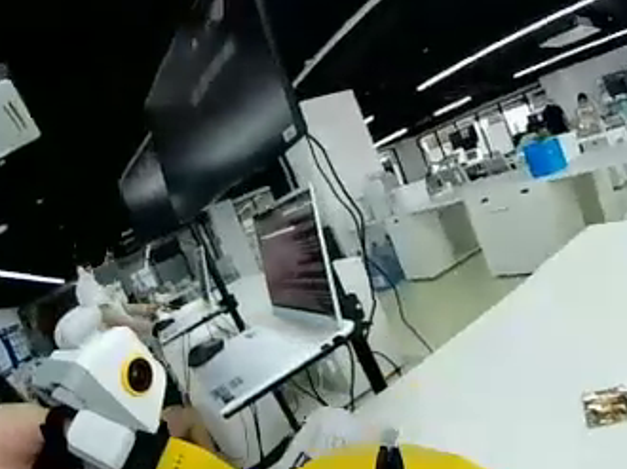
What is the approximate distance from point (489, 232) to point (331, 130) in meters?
2.39

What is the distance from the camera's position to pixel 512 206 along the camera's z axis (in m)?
2.57

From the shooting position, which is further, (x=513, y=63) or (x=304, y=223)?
(x=513, y=63)

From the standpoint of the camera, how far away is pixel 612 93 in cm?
382.8

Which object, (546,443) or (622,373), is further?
(622,373)

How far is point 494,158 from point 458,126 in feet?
2.45

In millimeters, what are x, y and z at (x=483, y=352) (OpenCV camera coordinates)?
(285, 200, 614)

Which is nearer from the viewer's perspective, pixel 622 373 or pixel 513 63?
pixel 622 373

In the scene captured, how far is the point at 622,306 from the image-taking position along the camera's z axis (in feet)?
1.68

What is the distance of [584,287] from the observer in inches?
25.58

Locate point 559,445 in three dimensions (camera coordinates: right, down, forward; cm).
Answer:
(25.5, 22.6, 32.4)

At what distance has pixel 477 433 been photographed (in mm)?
419

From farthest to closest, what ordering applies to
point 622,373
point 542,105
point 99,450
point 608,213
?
point 542,105 > point 608,213 > point 622,373 > point 99,450

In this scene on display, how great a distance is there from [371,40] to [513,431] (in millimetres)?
4087

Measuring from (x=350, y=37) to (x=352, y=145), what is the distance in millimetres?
1308

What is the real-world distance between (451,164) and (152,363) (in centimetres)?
468.1

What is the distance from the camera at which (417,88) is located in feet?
16.20

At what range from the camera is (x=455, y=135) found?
465.6cm

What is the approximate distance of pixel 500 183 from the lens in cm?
287.8

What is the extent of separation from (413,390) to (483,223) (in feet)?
8.37

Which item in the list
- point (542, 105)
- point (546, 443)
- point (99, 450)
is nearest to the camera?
point (99, 450)

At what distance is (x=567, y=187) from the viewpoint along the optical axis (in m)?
2.31

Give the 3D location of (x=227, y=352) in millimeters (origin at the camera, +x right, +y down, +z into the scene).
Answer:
(-191, 245, 819)
